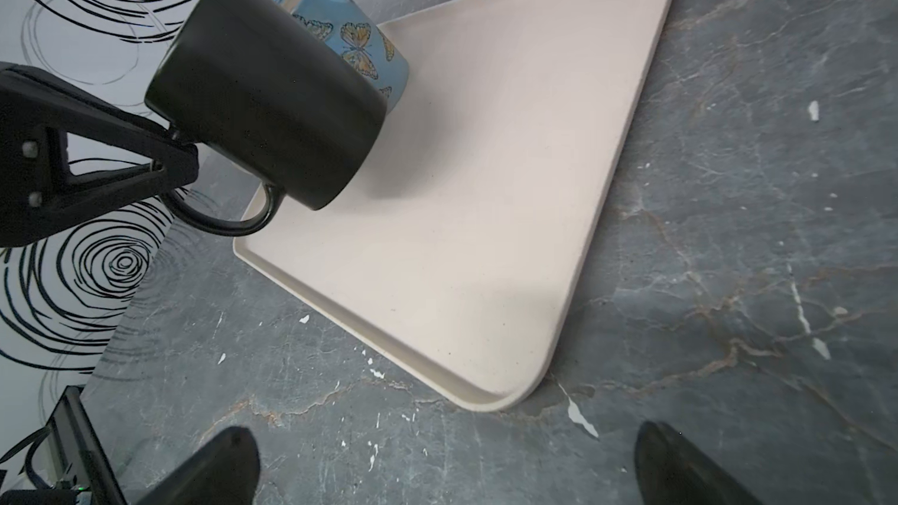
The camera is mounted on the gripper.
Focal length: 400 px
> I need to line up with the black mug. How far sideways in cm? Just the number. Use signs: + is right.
-8.7
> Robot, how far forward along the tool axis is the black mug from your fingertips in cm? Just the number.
14.2
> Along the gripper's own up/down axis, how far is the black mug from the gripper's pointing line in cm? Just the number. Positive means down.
-5.1
